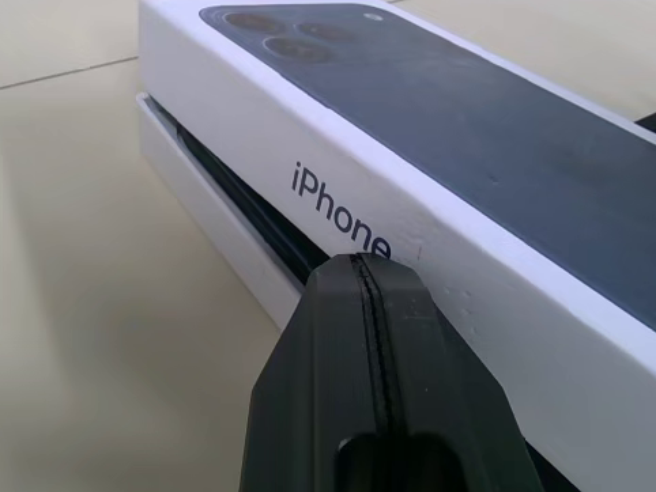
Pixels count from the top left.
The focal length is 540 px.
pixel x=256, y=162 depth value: 11.8 cm.
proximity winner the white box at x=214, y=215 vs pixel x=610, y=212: Pixel x=610, y=212.
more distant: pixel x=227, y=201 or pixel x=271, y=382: Pixel x=227, y=201.
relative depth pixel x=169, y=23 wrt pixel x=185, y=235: -2.1 cm.
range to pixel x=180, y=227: 15.1 cm.
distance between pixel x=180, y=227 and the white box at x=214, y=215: 1.8 cm.
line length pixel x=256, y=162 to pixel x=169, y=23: 4.4 cm.
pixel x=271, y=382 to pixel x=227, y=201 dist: 7.0 cm.
